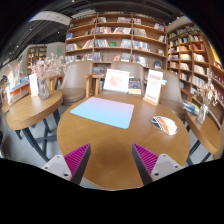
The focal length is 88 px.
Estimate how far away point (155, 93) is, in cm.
49.3
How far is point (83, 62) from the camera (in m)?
1.076
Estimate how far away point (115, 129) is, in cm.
29.8
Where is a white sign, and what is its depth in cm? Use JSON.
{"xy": [153, 87], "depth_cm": 49.2}
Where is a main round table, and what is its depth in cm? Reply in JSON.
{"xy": [100, 150], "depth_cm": 21.8}
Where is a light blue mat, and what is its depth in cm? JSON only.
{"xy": [103, 111], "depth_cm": 39.6}
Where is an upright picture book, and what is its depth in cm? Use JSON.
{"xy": [117, 80], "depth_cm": 102.8}
